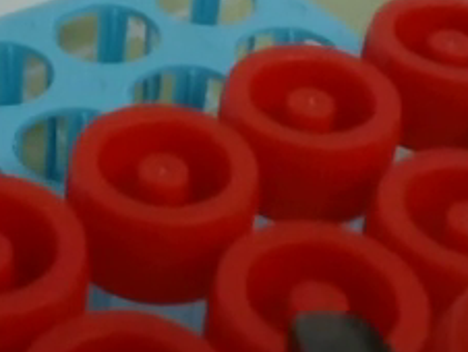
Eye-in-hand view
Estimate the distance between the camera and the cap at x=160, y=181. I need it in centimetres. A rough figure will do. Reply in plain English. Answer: From where the picture was taken, the cap at x=160, y=181 is about 18 centimetres away.
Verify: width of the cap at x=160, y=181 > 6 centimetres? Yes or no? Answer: No.
